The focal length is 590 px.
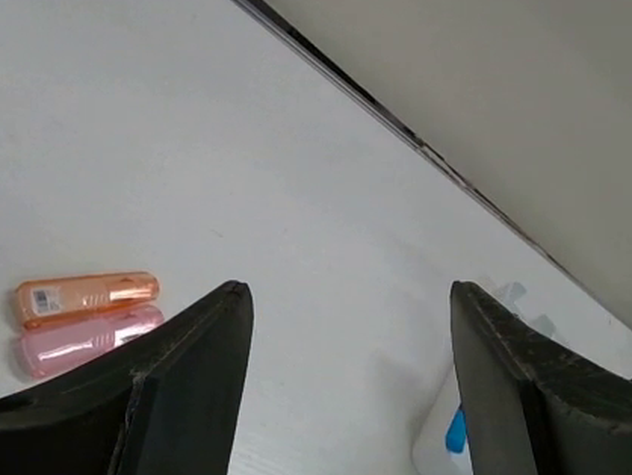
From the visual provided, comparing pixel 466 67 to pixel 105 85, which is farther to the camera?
pixel 466 67

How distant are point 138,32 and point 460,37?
13.06 inches

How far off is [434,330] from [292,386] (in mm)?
184

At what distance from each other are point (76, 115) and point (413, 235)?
0.338 meters

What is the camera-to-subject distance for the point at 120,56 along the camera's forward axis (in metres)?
0.485

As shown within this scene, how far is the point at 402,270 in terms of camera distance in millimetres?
579

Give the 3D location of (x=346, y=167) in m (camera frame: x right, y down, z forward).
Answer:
(0.033, -0.072, 0.603)

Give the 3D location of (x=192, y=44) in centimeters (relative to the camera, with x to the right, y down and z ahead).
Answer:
(-11.1, -17.5, 54.7)

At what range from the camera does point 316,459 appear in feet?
1.375

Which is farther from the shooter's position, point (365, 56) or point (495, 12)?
point (365, 56)

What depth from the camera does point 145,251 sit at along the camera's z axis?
0.416m

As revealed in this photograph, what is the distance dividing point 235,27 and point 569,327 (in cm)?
54.1

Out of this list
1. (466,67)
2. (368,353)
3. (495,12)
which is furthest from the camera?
(466,67)

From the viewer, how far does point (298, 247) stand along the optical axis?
1.662 ft

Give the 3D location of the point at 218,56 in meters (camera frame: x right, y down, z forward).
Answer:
(-0.090, -0.169, 0.559)

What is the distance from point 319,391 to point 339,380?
2.3 centimetres

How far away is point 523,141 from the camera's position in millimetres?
708

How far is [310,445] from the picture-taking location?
0.422 metres

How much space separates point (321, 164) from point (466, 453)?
296mm

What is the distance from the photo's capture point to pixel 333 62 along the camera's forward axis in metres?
0.702

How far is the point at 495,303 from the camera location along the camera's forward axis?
120 mm

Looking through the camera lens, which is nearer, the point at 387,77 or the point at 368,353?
the point at 368,353

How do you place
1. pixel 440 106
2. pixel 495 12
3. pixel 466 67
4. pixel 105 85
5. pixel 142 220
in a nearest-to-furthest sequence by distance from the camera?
1. pixel 142 220
2. pixel 105 85
3. pixel 495 12
4. pixel 466 67
5. pixel 440 106
